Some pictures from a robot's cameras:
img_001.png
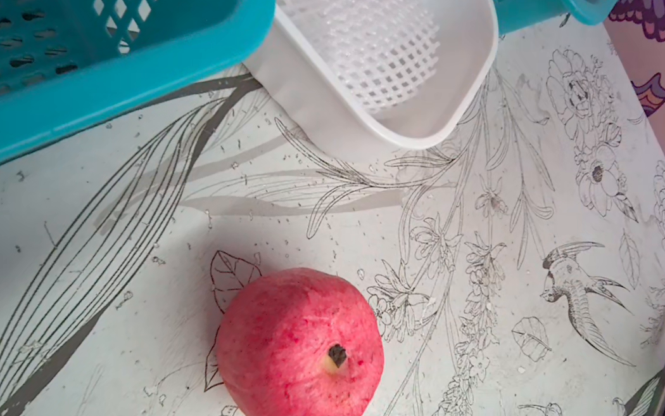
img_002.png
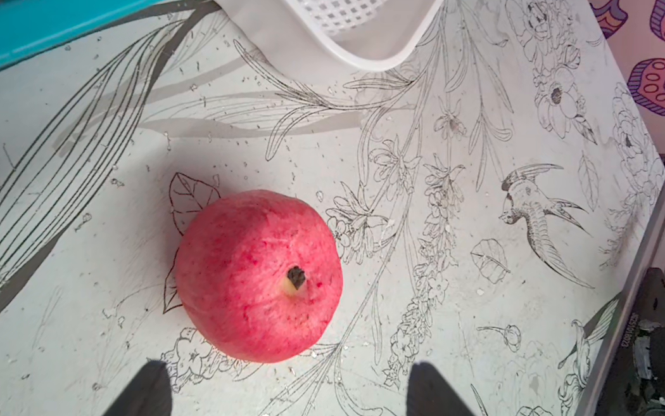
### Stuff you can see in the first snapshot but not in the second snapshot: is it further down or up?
up

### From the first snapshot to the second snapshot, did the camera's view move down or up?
down

